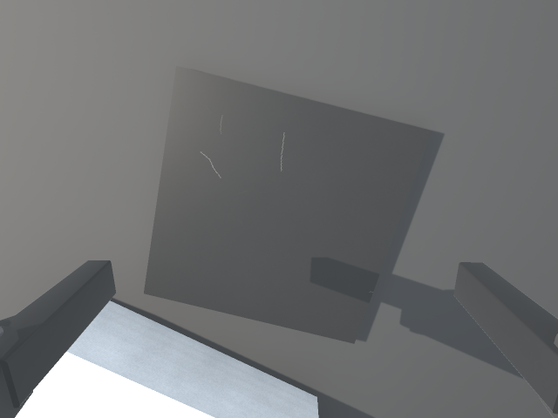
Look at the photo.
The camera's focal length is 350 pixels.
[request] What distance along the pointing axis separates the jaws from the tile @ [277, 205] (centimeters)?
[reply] 5.2 centimeters
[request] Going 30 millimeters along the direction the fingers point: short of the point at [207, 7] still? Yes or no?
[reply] yes
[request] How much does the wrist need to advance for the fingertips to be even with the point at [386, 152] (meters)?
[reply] 0.051 meters
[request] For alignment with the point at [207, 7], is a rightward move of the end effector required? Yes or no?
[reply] no
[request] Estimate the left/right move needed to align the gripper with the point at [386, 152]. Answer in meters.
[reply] right by 0.042 meters
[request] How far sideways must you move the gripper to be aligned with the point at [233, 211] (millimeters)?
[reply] left by 22 millimeters
